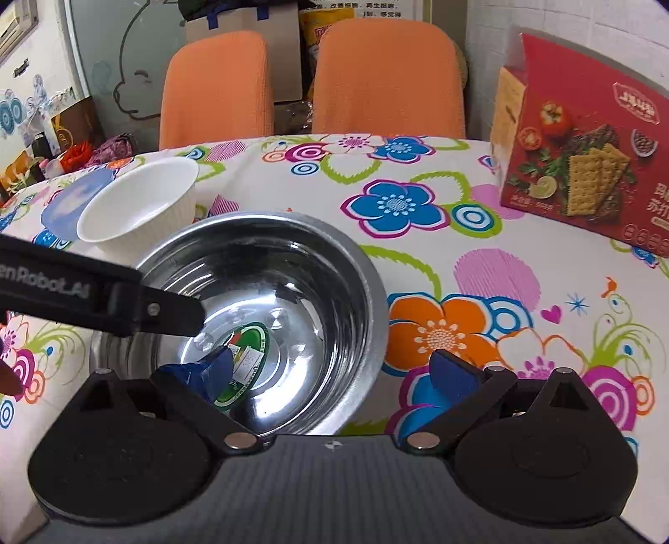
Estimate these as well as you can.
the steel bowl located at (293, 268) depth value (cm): 16.2
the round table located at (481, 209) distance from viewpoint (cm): 23.9
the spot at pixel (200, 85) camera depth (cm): 66.4
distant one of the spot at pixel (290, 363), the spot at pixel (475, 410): spot at pixel (290, 363)
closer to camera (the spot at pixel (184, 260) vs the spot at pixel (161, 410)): spot at pixel (161, 410)
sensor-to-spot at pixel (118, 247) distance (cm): 17.8
